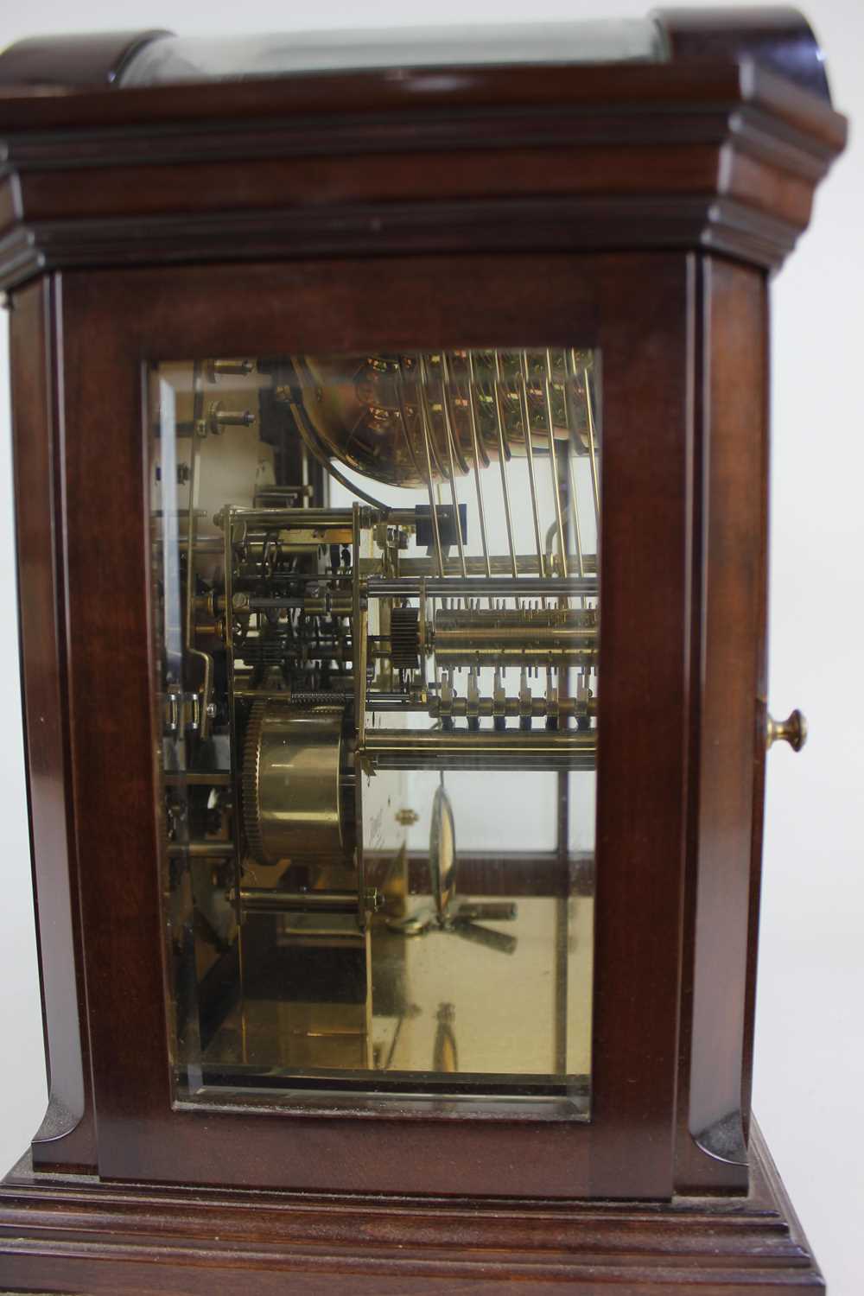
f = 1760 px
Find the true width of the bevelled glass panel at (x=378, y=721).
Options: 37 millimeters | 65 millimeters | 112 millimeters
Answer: 112 millimeters
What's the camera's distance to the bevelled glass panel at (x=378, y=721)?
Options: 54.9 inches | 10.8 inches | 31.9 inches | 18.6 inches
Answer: 18.6 inches
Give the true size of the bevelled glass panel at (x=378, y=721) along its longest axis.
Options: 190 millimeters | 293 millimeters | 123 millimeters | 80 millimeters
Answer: 190 millimeters
